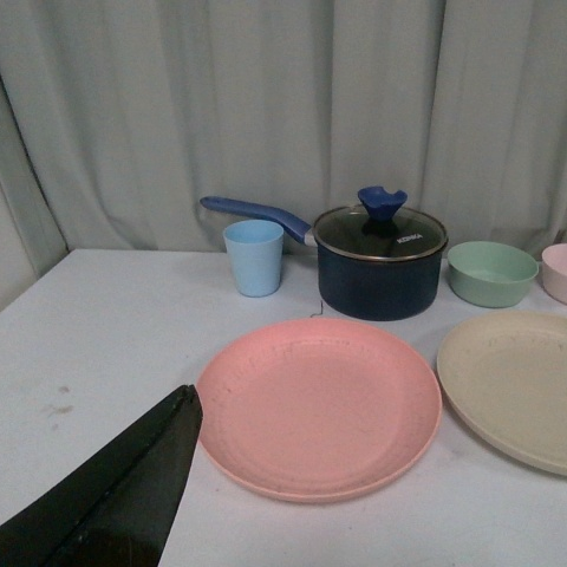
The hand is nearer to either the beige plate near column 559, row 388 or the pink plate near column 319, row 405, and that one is the pink plate.
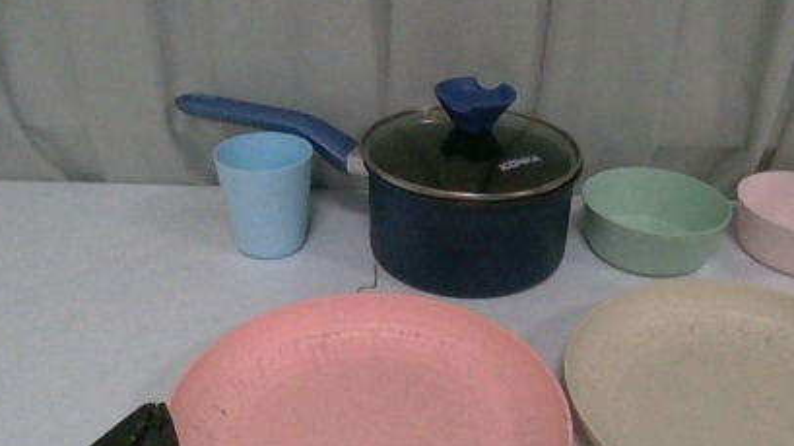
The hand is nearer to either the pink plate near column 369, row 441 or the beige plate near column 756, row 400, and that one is the pink plate.
